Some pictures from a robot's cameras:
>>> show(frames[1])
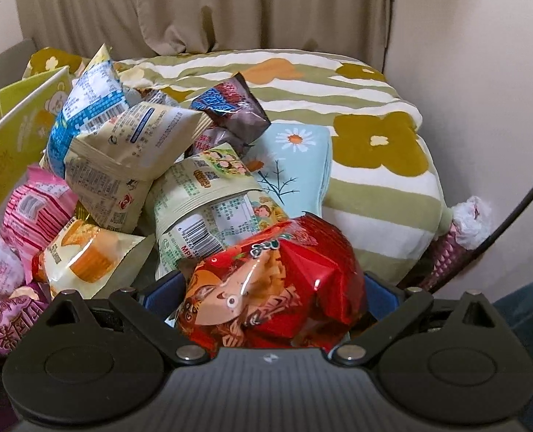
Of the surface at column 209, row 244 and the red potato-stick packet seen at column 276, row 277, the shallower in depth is the red potato-stick packet seen at column 276, row 277.
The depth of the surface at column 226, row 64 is 0.960 m.
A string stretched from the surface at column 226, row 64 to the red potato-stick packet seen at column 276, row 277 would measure 1.069 m.
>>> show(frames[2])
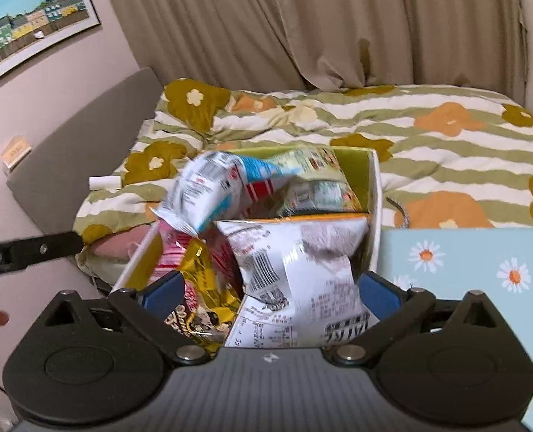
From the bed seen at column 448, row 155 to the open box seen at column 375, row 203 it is 0.612 m.
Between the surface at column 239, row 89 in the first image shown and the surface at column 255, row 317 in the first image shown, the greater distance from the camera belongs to the surface at column 239, row 89 in the first image shown.
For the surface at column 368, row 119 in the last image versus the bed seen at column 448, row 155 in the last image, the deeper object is the surface at column 368, row 119 in the last image.
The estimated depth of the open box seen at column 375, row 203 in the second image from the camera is 0.272 m.
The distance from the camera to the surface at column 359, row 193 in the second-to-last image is 0.525 m.
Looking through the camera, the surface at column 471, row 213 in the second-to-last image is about 0.580 m away.
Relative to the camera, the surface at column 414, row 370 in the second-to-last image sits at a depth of 0.046 m.
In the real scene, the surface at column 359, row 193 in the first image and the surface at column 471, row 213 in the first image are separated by 0.367 m, point to point.
